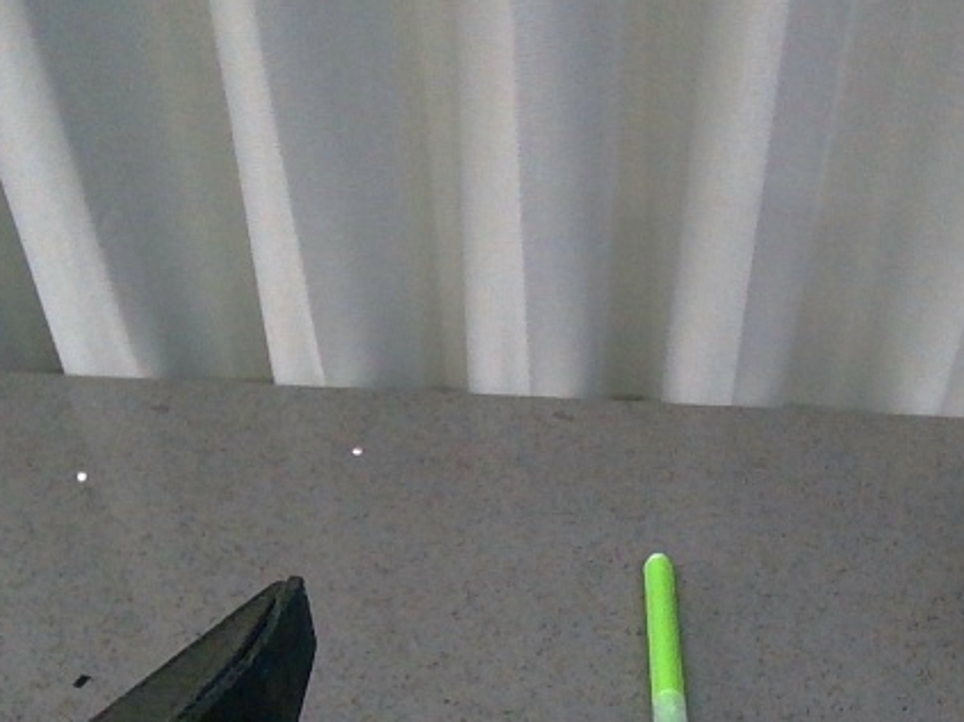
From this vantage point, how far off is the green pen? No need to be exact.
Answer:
17 inches from the camera.
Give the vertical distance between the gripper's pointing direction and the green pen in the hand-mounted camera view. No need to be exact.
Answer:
Moving 10 inches down aligns it.
